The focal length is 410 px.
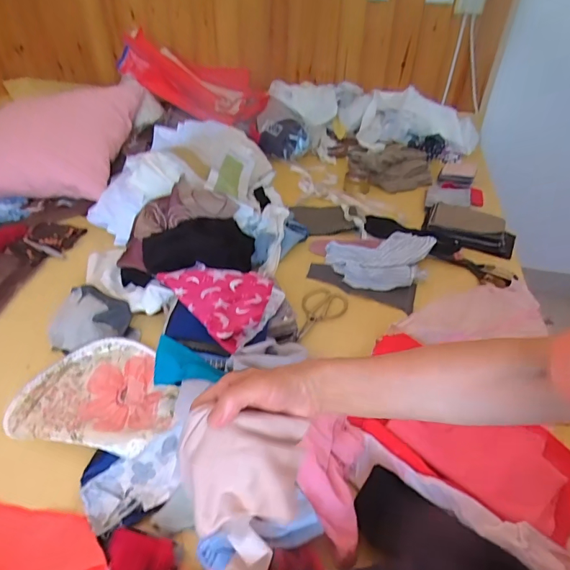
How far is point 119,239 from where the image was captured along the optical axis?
3.207 ft

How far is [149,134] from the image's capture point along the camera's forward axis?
3.908 feet

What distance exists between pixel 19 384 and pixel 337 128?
0.973 metres

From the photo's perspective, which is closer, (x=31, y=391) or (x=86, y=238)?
(x=31, y=391)

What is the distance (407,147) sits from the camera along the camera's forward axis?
112.4 centimetres

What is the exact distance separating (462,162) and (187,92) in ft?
2.562

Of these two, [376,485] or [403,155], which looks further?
[403,155]

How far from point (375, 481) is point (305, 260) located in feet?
1.637

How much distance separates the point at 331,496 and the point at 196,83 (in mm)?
1075

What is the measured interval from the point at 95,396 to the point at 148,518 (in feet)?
0.745

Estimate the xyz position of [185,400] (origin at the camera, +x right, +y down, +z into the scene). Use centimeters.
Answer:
(-14.9, 17.3, 61.8)

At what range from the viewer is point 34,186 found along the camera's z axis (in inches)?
39.51

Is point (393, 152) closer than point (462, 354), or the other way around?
point (462, 354)

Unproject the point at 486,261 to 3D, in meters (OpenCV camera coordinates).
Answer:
(0.432, -0.050, 0.884)

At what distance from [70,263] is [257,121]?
2.181ft

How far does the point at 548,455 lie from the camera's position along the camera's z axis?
0.549m

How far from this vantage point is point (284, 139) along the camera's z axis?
114.4 cm

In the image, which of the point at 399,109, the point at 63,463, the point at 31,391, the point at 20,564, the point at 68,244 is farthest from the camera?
the point at 399,109

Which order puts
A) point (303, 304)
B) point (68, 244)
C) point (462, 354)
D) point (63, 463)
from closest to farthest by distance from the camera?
point (462, 354) < point (63, 463) < point (303, 304) < point (68, 244)

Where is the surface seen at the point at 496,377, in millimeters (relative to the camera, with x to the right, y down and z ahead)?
(180, 79, 352)

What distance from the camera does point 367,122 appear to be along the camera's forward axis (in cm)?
112.9

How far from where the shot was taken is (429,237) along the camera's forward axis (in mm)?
913

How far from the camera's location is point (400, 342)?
714 millimetres
